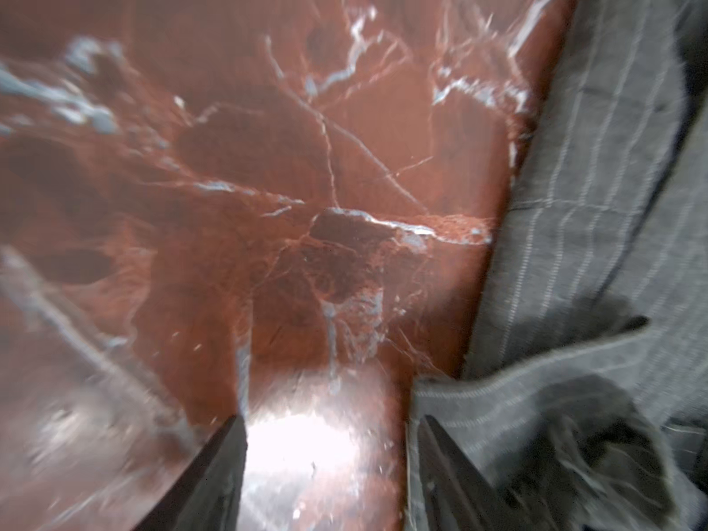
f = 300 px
Prompt: to reach the pinstripe cloth located at (592, 388) do the jaws go right? Reply YES or NO.
Response: YES

Prompt: How far does the TCP still need to travel forward to reach the level of the pinstripe cloth located at (592, 388)? Measure in mm.
Response: 19

